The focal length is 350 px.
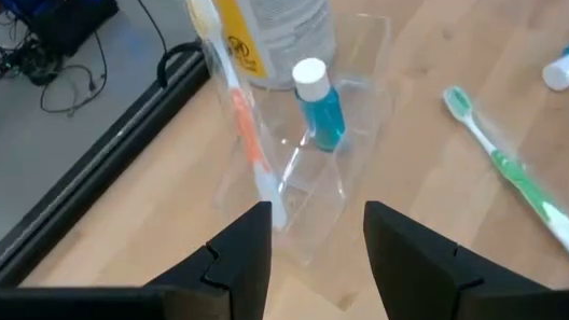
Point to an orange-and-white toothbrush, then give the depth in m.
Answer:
(233,95), 0.215 m

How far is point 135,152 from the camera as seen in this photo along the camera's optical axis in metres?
0.359

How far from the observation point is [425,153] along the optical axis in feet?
0.928

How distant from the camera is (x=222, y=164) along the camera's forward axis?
0.331 m

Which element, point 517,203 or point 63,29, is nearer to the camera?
point 517,203

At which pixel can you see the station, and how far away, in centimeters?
[307,188], 29.5 centimeters

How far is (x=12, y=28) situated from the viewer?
2.147 m

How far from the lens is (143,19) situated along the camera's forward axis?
80.42 inches

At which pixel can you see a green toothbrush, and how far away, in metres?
[526,189], 0.243 metres

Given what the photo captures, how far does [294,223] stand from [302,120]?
10.1 centimetres

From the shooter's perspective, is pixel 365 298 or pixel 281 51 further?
pixel 281 51

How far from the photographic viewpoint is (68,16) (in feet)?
6.531

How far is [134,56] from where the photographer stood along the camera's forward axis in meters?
1.889

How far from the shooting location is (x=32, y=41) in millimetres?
2059

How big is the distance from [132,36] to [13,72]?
83.0cm

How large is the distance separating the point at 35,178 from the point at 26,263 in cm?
161.2

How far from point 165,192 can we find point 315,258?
157 mm

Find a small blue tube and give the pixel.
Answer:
(320,116)

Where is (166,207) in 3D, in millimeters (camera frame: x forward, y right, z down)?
(323, -109, 44)

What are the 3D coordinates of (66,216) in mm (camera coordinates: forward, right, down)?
(331, -208, 53)

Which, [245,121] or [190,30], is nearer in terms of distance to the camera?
[245,121]
